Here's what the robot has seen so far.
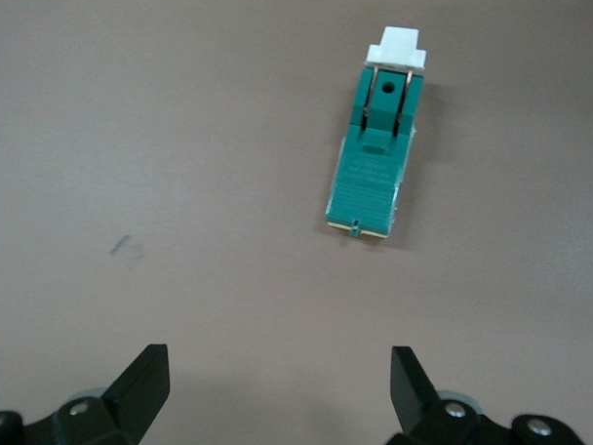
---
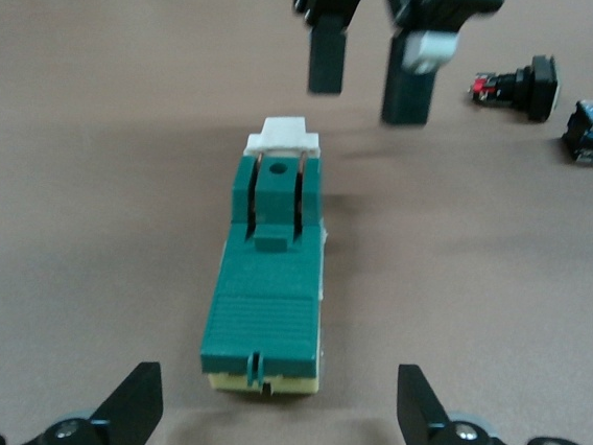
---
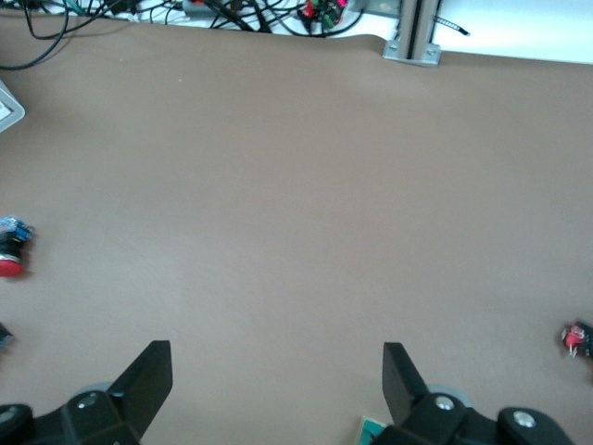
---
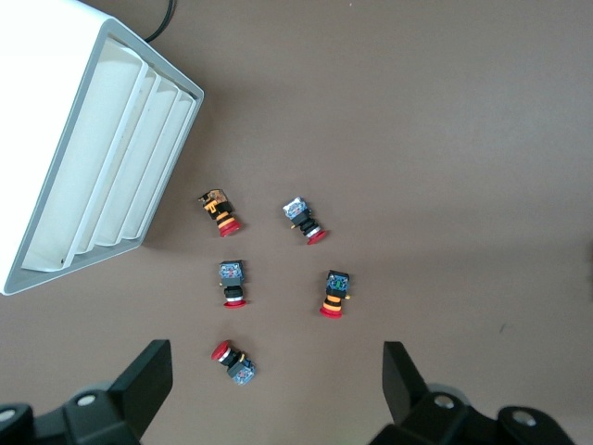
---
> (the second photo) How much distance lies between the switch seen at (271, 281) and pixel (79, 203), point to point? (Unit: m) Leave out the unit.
0.155
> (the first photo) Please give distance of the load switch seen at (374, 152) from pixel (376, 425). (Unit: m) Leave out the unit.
0.181
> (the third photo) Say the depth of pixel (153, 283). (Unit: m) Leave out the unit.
0.450
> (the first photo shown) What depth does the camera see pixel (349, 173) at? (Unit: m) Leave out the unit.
0.255
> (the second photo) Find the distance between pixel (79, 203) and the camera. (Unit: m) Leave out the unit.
0.252
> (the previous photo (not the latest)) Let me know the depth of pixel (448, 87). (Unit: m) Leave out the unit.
0.517
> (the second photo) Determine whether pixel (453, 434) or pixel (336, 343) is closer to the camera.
pixel (453, 434)
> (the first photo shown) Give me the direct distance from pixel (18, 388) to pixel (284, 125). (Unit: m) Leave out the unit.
0.286
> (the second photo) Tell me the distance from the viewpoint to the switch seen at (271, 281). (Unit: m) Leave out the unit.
0.167
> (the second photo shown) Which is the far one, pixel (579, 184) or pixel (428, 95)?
pixel (579, 184)
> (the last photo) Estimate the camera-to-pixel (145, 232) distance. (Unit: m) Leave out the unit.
0.622
